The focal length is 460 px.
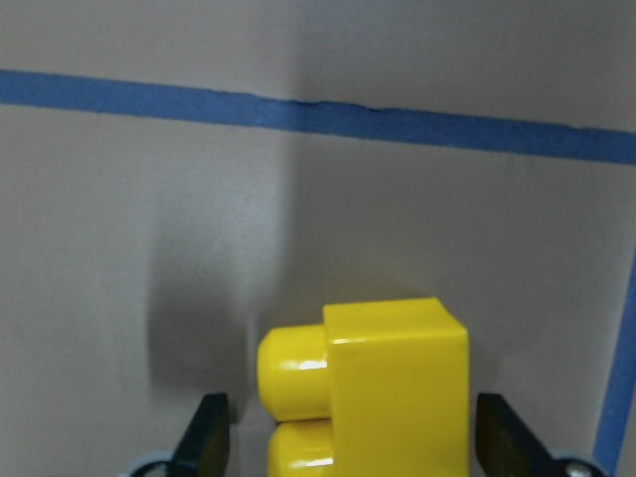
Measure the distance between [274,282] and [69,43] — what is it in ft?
0.31

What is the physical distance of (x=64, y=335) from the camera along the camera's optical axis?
15.1 centimetres

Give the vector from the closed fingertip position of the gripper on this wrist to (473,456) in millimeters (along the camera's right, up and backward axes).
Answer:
(42, -19, -2)

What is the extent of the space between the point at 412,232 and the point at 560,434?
0.09 meters

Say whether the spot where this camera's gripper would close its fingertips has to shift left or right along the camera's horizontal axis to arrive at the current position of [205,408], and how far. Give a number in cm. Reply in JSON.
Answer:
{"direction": "left", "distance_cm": 4.6}

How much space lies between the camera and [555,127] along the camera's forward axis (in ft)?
0.48

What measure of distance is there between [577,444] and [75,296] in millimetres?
180

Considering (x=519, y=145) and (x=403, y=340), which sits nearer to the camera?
(x=403, y=340)

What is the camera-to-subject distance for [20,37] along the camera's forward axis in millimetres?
136

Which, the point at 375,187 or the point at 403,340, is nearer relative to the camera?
the point at 403,340

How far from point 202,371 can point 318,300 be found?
4.6 cm

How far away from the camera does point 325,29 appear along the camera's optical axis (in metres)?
0.14

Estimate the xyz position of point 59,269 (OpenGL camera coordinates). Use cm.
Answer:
(-8.4, -0.9, -14.8)

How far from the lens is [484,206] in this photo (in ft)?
0.49

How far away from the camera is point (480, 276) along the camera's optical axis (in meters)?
0.15

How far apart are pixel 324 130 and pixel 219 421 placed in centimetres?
9.2

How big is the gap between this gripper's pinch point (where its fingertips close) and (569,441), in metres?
0.08

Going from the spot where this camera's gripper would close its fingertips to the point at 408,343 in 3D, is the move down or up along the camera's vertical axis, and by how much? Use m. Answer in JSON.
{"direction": "up", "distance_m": 0.030}

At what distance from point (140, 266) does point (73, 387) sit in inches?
1.89

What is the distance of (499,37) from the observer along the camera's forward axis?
140 mm

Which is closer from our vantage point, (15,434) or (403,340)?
(403,340)

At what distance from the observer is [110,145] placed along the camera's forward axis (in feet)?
0.47

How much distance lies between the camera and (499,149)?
0.15 metres

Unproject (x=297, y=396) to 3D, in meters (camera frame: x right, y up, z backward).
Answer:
(-0.006, -0.044, -0.129)

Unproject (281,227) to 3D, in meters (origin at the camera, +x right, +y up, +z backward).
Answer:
(-0.012, 0.004, -0.148)
